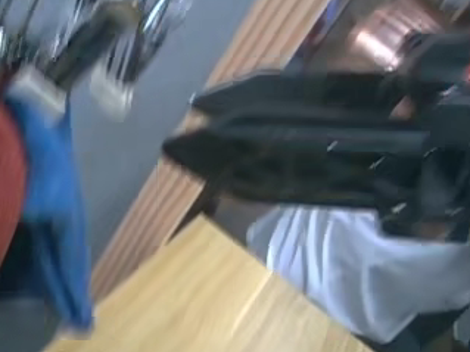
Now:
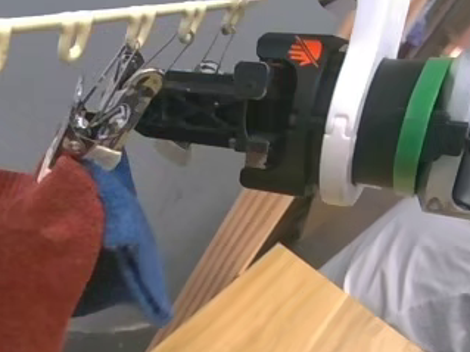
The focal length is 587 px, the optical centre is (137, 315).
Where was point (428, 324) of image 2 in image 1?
[345, 298]
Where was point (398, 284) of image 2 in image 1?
[317, 258]
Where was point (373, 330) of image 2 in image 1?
[298, 309]
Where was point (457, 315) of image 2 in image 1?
[369, 288]
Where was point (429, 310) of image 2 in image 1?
[345, 283]
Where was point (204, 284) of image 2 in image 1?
[120, 259]
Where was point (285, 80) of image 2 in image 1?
moved
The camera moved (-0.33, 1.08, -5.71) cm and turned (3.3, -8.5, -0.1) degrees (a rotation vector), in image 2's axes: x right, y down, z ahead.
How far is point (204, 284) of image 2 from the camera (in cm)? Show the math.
In image 1: (120, 259)
Lens distortion: small
With the camera's turn undone = (120, 259) rotated by (-3.3, 8.5, 0.1) degrees = (207, 293)
Shift in y = 293 - 284 = 9 px, too small to triangulate
Depth ≈ 60.8 cm
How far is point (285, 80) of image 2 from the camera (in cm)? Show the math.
In image 1: it moved, so can't triangulate
Depth ≈ 22.7 cm
